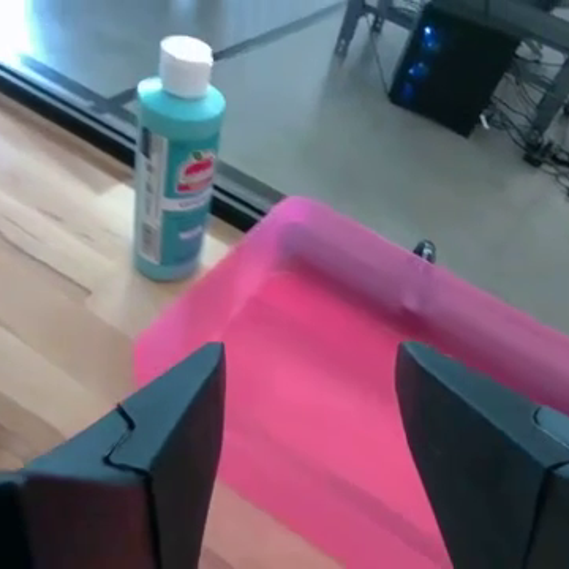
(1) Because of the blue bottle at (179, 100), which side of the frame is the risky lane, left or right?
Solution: left
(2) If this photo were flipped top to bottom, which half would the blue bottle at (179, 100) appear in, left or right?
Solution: left
